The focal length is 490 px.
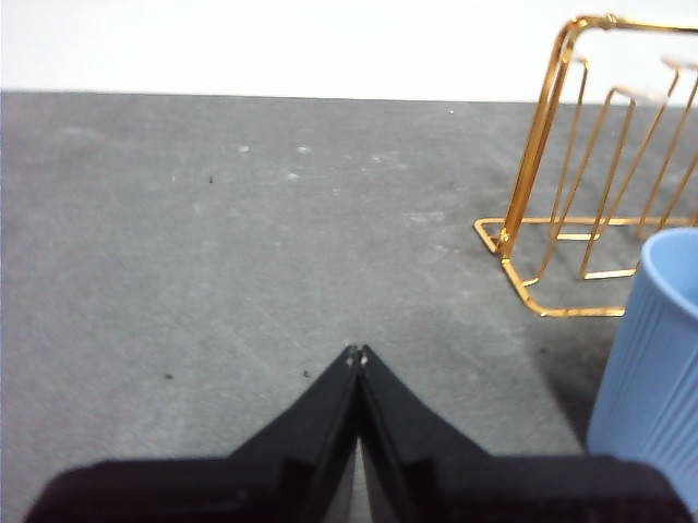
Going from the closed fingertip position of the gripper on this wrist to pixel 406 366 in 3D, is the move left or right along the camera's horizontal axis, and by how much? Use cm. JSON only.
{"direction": "right", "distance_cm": 2.9}

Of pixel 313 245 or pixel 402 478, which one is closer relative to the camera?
pixel 402 478

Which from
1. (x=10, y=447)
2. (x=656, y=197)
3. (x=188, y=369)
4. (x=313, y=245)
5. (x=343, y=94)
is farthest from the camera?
(x=343, y=94)

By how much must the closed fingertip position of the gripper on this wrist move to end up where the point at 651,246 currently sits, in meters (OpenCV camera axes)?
(0.123, -0.033, 0.075)

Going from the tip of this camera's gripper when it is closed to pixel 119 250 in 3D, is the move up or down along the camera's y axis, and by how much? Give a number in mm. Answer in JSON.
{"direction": "up", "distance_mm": 36}

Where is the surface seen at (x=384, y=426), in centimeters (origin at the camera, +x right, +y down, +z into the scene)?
(0.5, 2.9, 8.8)

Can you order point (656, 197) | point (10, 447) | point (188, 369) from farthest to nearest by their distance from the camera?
point (656, 197), point (188, 369), point (10, 447)

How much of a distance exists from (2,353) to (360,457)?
0.206 m

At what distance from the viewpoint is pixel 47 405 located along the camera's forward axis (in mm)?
250

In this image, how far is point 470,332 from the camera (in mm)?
318

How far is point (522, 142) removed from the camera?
610 mm

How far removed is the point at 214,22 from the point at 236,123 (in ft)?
0.450

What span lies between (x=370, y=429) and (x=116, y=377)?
0.215 metres

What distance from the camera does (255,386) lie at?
271mm

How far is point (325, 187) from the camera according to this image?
0.469m

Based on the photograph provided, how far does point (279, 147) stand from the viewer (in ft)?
1.774

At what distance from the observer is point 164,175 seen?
46.1cm

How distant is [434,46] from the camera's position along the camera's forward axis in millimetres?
675

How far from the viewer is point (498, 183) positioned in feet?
1.669

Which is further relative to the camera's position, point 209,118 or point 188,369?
point 209,118

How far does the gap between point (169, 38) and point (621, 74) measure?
658mm

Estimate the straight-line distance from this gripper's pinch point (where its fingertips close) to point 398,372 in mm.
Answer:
160

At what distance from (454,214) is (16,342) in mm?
338

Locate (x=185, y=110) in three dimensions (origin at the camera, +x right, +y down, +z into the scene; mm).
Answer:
(-210, -187, 612)

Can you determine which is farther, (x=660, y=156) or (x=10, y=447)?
(x=660, y=156)

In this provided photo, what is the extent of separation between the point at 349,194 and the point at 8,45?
471mm

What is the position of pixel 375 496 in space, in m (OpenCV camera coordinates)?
(0.004, 0.047, 0.099)
